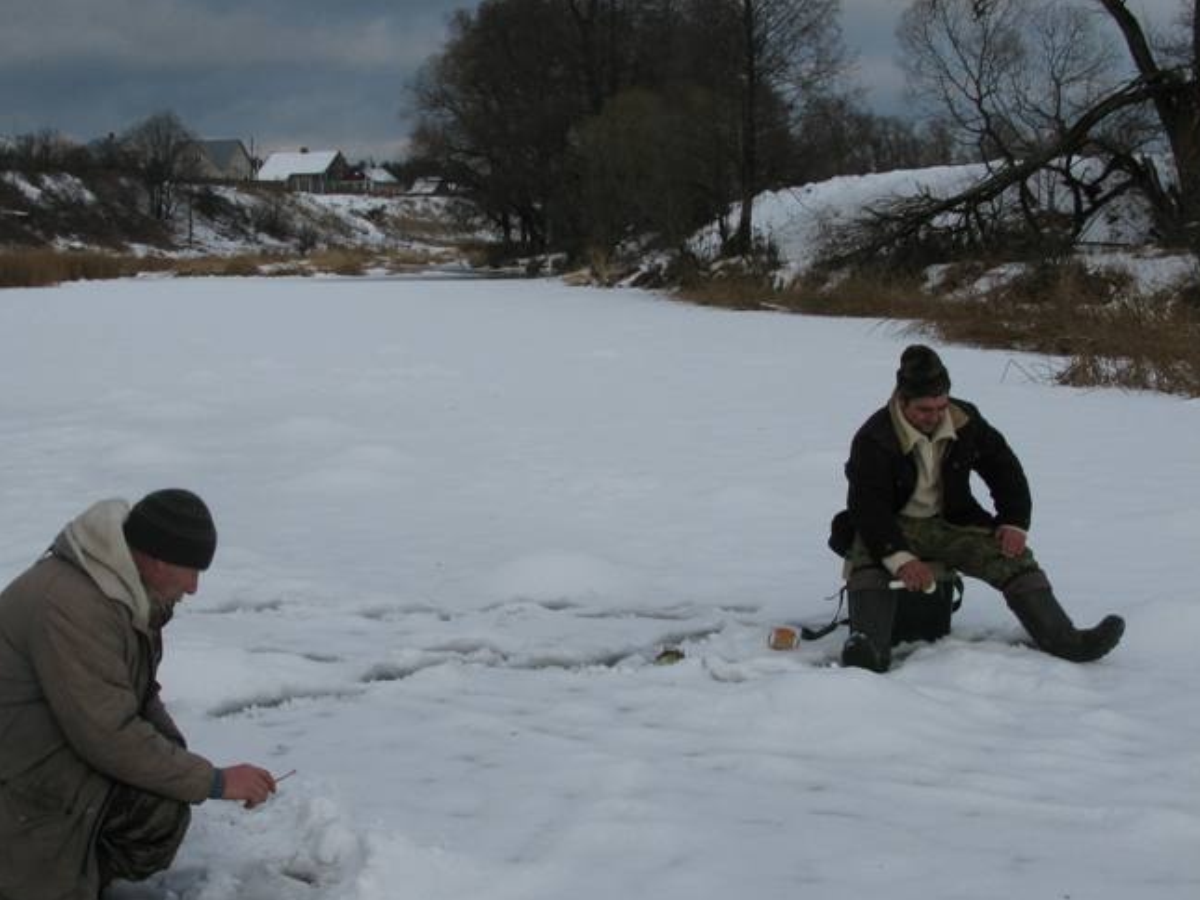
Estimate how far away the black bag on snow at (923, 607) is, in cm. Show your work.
Endpoints: (958, 575), (894, 647)
Actual size ≈ 37.4 cm
Apparent size = sqrt((958 - 894)^2 + (647 - 575)^2) = 96 px
Focal length ≈ 1430 px
Distance = focal length * actual size / apparent size = 1430 * 37.4 / 96 = 557.1 cm
